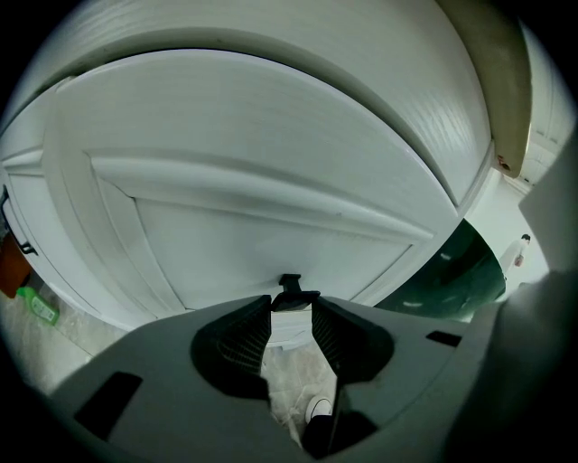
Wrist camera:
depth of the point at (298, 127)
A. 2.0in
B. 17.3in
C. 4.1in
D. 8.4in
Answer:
A
